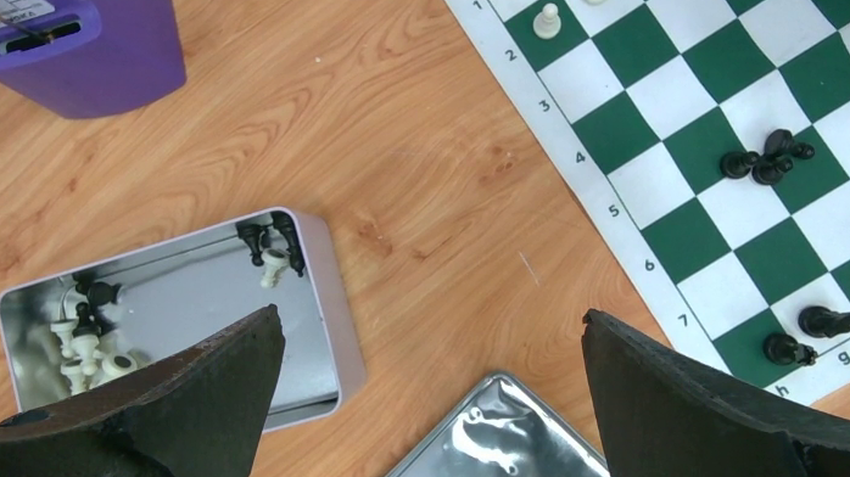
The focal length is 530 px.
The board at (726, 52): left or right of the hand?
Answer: Hmm, right.
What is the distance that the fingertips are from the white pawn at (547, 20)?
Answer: 22.2 centimetres, roughly.
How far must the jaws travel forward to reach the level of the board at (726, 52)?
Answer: 19.9 centimetres or so.
